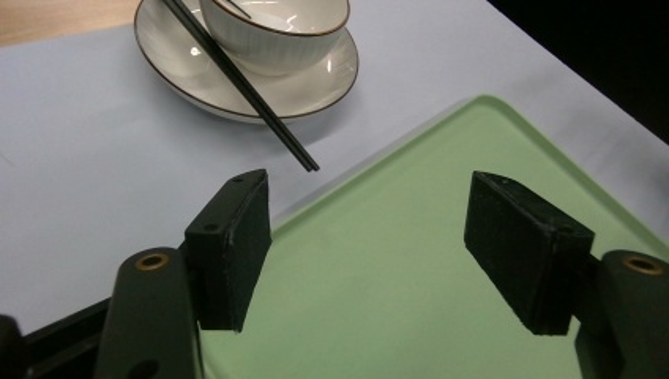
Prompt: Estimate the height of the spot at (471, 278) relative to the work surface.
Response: It's 0.000 m up.

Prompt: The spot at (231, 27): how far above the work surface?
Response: Its height is 0.061 m.

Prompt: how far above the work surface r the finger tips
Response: The drop is 0.128 m.

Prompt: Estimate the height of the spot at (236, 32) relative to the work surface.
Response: Its height is 0.059 m.

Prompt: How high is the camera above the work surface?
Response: It's 0.218 m up.

